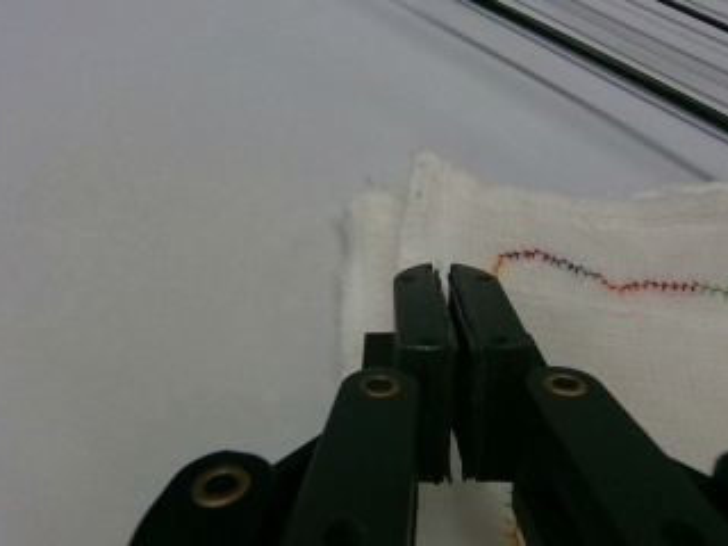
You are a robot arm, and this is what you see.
Is the folded white cloth at column 644, row 331 nearer the camera than the spot at pixel column 214, row 267, or is it the reverse? Format: JSON Answer: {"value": "folded white cloth at column 644, row 331"}
Can you tell if the spot at pixel column 481, row 255 is more than 220 millimeters away from the camera? Format: JSON Answer: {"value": false}
How much larger is the depth of the spot at pixel column 517, row 112 than that of the spot at pixel column 585, row 472, in mm? Format: JSON Answer: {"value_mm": 134}
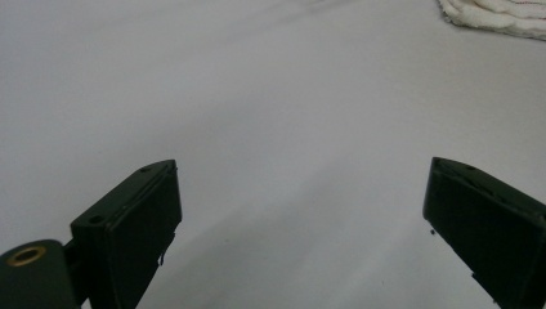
Is the spot at pixel column 397, row 83 nearer the camera than the cloth at column 496, row 17, or is it the reverse? Format: JSON Answer: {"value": "spot at pixel column 397, row 83"}
Can you tell if the spot at pixel column 86, row 219 is more than 100 millimeters away from the camera? Format: JSON Answer: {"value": false}
How much larger is the depth of the spot at pixel column 88, row 86 than that of the spot at pixel column 153, row 295, in mm? Format: JSON Answer: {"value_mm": 63}
